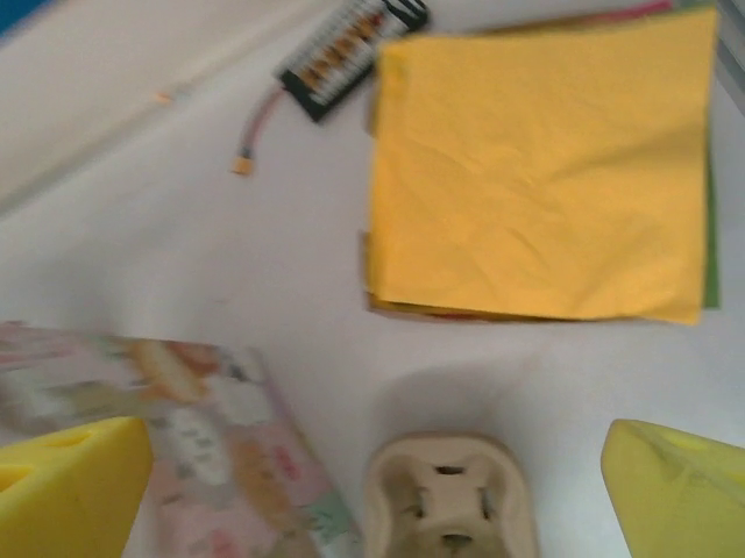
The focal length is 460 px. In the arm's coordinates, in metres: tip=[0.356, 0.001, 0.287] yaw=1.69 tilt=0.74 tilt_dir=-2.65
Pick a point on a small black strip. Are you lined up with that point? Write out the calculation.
Small black strip: at (349, 52)
Where the gripper would land if it went straight down: (490, 396)
Offset right in the picture ≈ -0.108 m
Offset up in the picture ≈ 0.305 m
Picture right, in the arm's axes = (cos(yaw), sin(yaw)) = (cos(1.69), sin(1.69)) = (-0.119, 0.993)
Picture up, in the arm's axes = (-sin(yaw), cos(yaw)) = (-0.993, -0.119)
Move = offset right × picture right + offset up × picture up = -0.108 × (-0.119, 0.993) + 0.305 × (-0.993, -0.119) = (-0.290, -0.144) m
Goal = tip + move = (0.356, 0.001) + (-0.290, -0.144) = (0.066, -0.143) m
Distance to move = √((-0.290)² + (-0.144)²) = 0.324 m
Lined up (within 0.02 m)? 0.324 ≥ 0.02, so no
